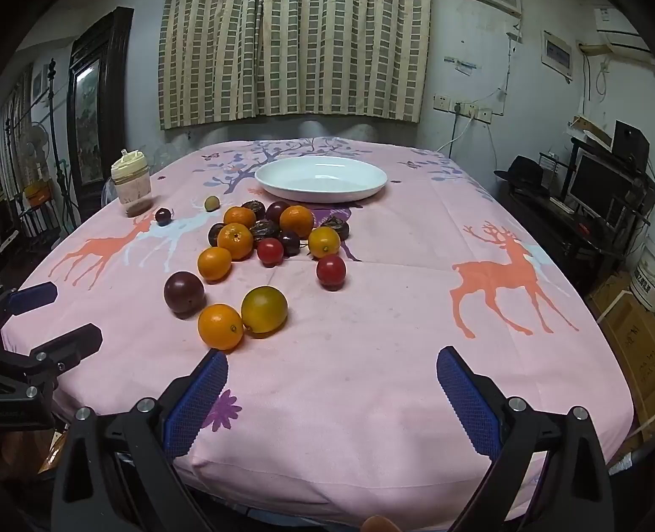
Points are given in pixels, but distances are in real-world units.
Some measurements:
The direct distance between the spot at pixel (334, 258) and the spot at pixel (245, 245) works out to 4.2 inches.
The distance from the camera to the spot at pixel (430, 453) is 4.7 inches.
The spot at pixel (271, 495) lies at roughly 4.2 inches from the camera.
